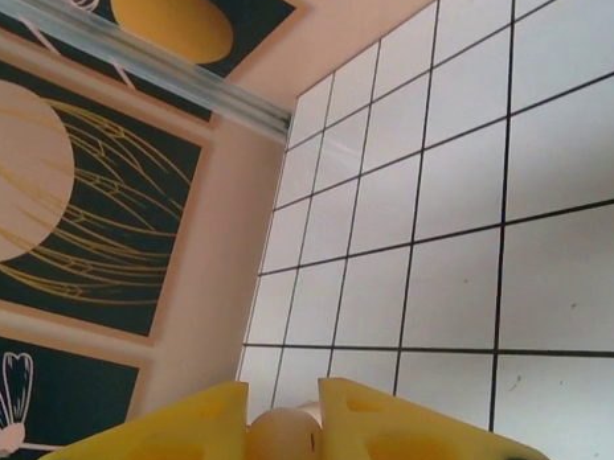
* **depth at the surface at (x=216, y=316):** 78 centimeters.
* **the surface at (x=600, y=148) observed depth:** 38 centimeters.
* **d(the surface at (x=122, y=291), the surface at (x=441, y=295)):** 46 centimeters.
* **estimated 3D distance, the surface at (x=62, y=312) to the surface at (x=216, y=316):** 22 centimeters.
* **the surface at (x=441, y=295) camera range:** 45 centimeters.
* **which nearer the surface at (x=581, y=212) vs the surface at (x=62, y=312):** The surface at (x=581, y=212).
